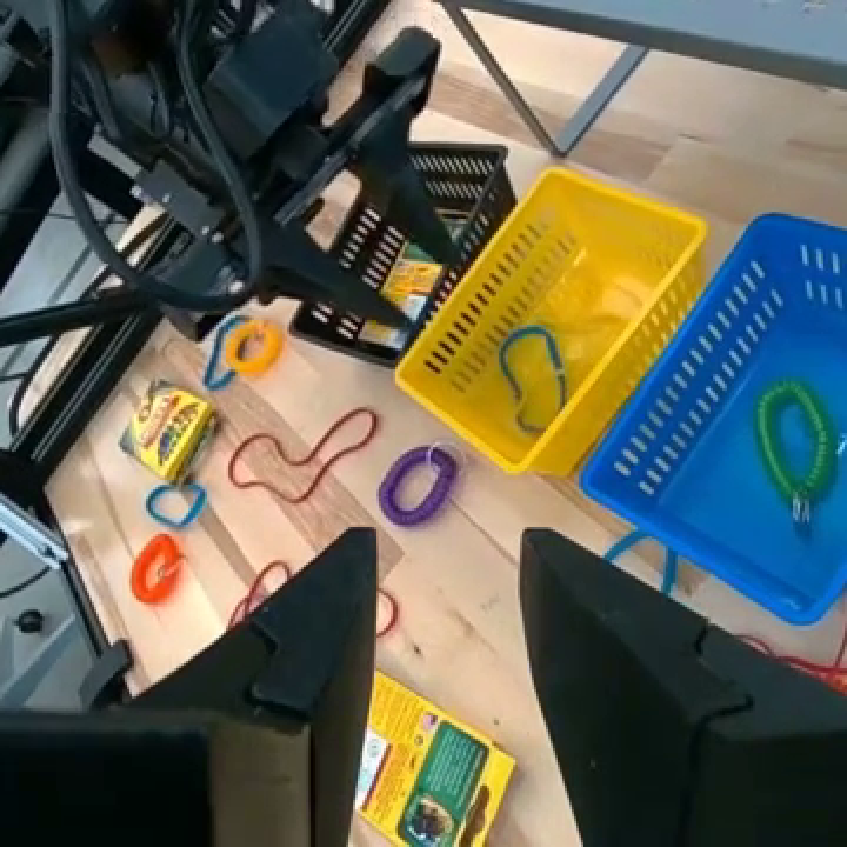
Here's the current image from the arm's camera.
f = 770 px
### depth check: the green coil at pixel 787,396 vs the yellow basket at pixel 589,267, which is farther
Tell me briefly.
It would be the yellow basket.

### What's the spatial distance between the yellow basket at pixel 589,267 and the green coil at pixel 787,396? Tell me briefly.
I'd say 146 mm.

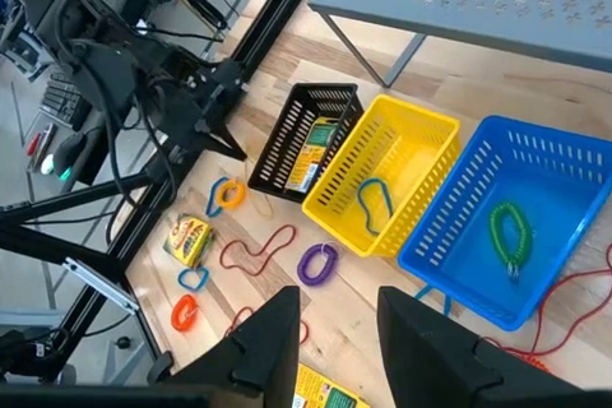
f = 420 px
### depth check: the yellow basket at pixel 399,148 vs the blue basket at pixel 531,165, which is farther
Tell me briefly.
It would be the yellow basket.

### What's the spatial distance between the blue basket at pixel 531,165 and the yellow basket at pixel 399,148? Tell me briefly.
I'd say 146 mm.

